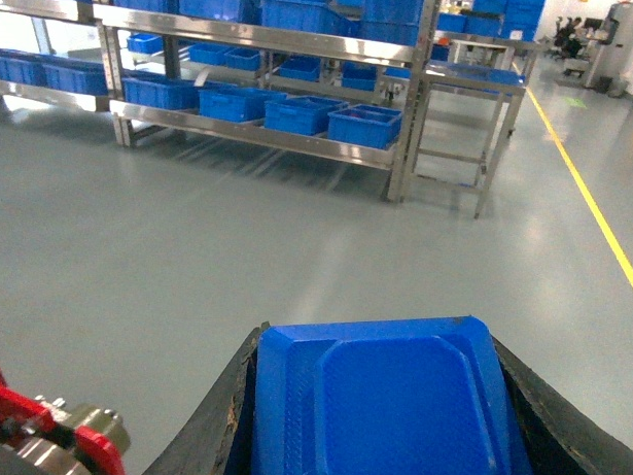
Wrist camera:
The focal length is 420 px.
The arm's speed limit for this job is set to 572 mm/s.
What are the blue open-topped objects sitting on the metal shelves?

Plastic bins

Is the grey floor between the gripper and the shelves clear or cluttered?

Clear

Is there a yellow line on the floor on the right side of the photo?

Yes, a yellow line runs along the floor on the right.

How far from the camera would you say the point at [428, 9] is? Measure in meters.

2.1

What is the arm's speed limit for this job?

The arm's speed limit is 572 mm/s.

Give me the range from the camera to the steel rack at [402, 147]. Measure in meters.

2.4

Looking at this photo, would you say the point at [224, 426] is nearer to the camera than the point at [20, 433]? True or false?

true

